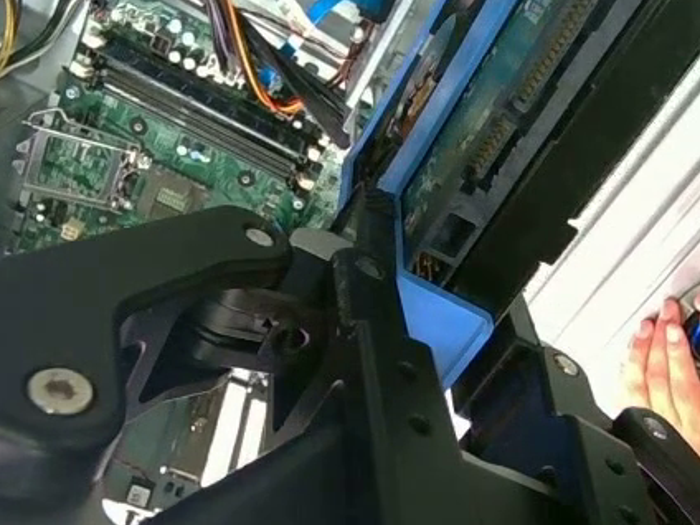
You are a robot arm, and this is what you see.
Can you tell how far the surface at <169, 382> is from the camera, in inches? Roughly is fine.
4 in
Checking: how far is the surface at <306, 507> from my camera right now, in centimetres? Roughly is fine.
7 cm
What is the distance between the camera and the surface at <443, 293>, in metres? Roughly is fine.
0.12 m
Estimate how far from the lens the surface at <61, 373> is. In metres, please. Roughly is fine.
0.07 m
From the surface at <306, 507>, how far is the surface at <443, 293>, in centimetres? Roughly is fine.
6 cm
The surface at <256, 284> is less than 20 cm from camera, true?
Yes
